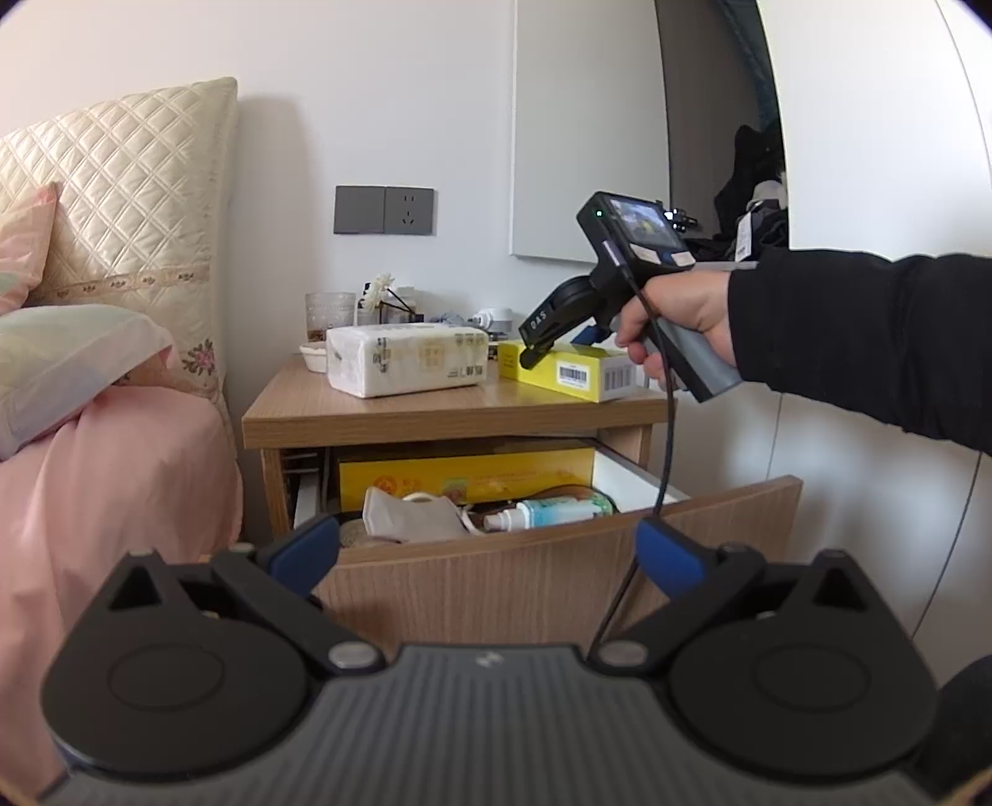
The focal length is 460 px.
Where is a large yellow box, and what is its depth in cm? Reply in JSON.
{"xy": [465, 475], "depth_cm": 43.7}
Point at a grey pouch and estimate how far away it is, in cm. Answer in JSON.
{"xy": [410, 515], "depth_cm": 36.7}
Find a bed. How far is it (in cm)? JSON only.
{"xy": [112, 484], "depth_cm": 26.2}
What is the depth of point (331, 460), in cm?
39.4
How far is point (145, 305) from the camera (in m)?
0.497
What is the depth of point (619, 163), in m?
0.795
